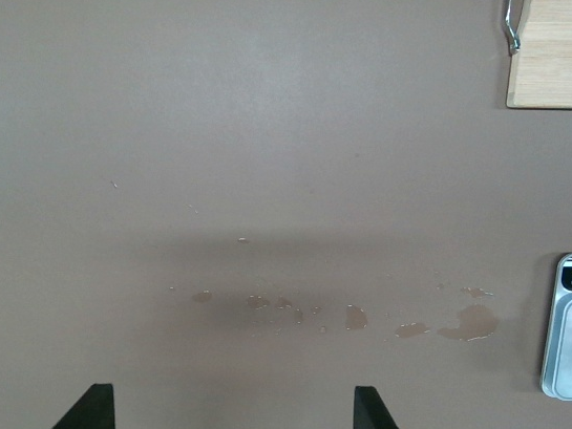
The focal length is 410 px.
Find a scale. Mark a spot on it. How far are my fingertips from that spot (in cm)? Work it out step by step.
Where the fingertips would meet: at (235, 395), depth ≈ 16.4 cm
Scale: at (567, 379), depth ≈ 52.8 cm
Ahead = object depth - fingertip depth = 52.8 - 16.4 = 36.4 cm
Right of the fingertips ≈ 41.1 cm
Down from the fingertips ≈ 11.8 cm
Distance = √(ahead² + right² + down²) = √(36.4² + 41.1² + 11.8²) = 56.2 cm
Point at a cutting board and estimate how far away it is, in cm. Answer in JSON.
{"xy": [553, 64], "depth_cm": 47.1}
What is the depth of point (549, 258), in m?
0.530
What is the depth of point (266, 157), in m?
0.510
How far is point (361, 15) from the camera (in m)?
0.473
